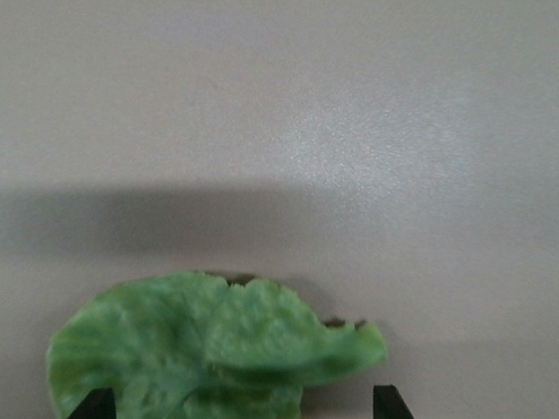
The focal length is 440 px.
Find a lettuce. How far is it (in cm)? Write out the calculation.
Location: (207, 361)
Endpoints: (54, 409), (386, 349)
Apparent size = √((386 - 54)² + (409 - 349)²) = 337 px
Real size ≈ 13.0 cm
Distance from the camera = focal length · real size / apparent size = 440 · 13.0 / 337 = 17.0 cm
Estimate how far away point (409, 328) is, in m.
0.184
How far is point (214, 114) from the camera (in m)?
0.176
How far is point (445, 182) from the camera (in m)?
0.179
